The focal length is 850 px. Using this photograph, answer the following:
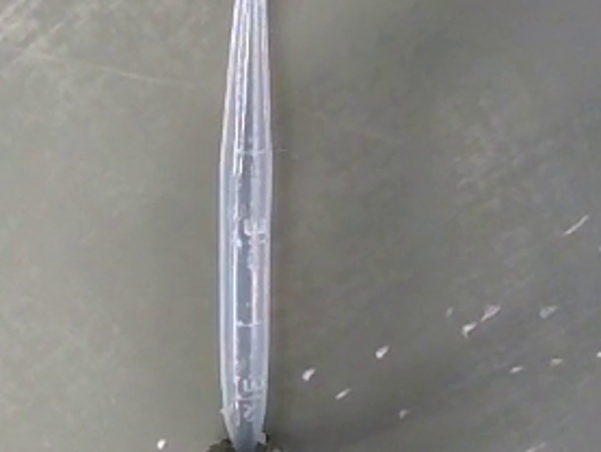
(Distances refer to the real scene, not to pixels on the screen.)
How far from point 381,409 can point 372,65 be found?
57 millimetres

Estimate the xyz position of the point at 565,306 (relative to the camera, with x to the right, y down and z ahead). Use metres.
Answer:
(0.042, 0.013, 0.134)

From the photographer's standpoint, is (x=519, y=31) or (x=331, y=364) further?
(x=331, y=364)

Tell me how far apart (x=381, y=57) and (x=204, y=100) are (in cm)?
2.5

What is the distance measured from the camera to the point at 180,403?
5.62 inches

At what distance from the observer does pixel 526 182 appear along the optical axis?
0.127 m

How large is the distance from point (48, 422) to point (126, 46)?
67 mm

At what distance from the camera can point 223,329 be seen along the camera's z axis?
0.137 metres

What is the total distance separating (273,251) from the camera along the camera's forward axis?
5.18 inches

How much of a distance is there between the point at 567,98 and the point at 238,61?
4.6 cm

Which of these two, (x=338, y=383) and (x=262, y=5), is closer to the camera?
(x=262, y=5)

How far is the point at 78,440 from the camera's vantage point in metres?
0.146

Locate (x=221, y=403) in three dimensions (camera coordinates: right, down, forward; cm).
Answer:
(-1.4, 3.0, 14.3)

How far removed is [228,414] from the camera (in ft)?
0.470

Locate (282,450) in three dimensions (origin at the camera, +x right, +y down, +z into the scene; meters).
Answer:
(-0.003, 0.037, 0.136)

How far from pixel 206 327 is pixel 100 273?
0.019m

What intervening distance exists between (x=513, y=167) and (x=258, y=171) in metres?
0.037

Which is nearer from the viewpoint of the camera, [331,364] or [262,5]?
[262,5]

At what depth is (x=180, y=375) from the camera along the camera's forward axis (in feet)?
0.461

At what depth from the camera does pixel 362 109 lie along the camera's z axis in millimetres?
123

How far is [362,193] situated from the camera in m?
0.128
